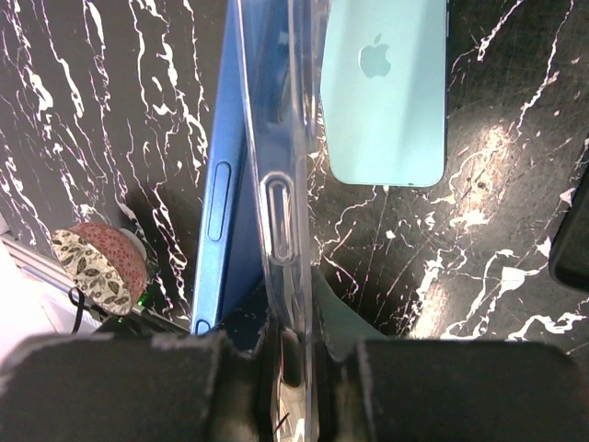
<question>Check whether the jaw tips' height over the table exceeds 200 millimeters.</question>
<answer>No</answer>
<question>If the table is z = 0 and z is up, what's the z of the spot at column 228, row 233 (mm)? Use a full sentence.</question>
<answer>Relative to the table, the height of the spot at column 228, row 233 is 161 millimeters.</answer>
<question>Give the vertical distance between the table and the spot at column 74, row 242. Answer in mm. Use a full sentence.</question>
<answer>Relative to the table, the height of the spot at column 74, row 242 is 38 millimeters.</answer>
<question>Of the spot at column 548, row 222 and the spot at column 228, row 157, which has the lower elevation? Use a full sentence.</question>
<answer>Of the spot at column 548, row 222 and the spot at column 228, row 157, the spot at column 548, row 222 is lower.</answer>
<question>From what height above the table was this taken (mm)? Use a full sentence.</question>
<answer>The lens's height over the table is 208 millimeters.</answer>
